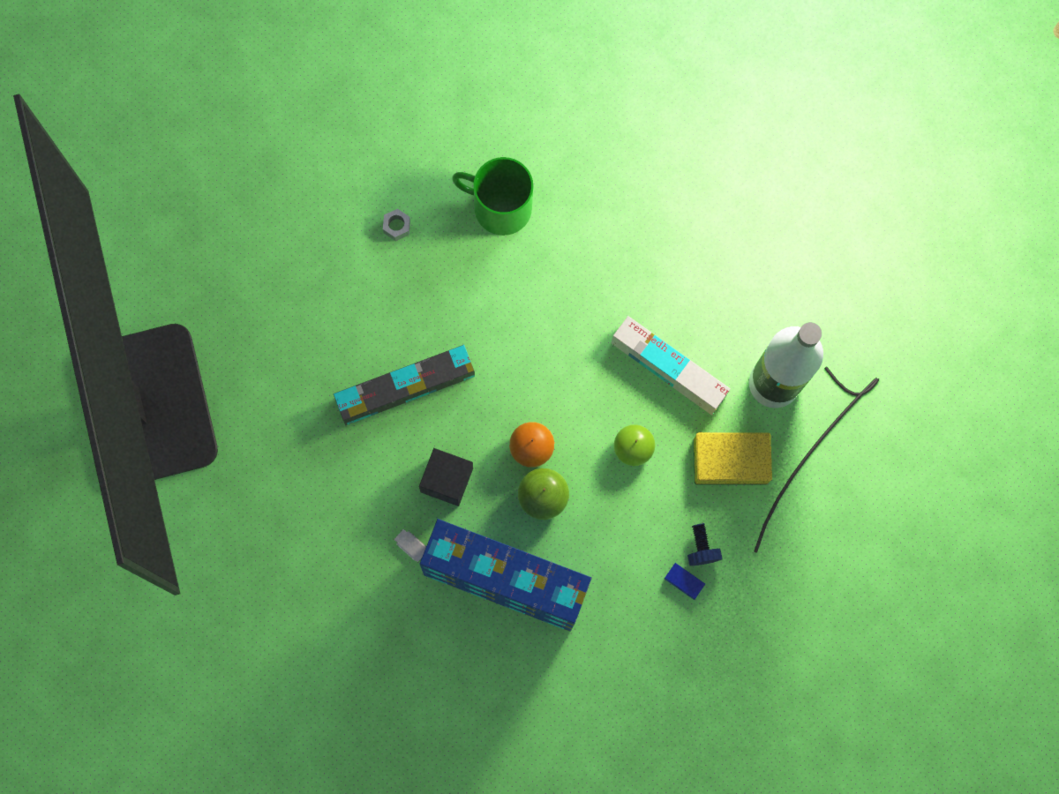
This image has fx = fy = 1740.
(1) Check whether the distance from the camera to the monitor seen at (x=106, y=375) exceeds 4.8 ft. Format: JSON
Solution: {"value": true}
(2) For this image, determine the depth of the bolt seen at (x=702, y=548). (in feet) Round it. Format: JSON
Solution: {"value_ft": 8}
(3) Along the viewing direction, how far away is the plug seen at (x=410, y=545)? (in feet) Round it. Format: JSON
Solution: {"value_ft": 8}
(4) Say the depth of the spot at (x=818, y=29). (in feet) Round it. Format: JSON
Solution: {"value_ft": 9}
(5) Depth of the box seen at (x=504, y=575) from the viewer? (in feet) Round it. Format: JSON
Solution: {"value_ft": 8}
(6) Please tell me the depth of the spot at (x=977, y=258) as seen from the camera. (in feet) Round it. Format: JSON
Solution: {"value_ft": 9}
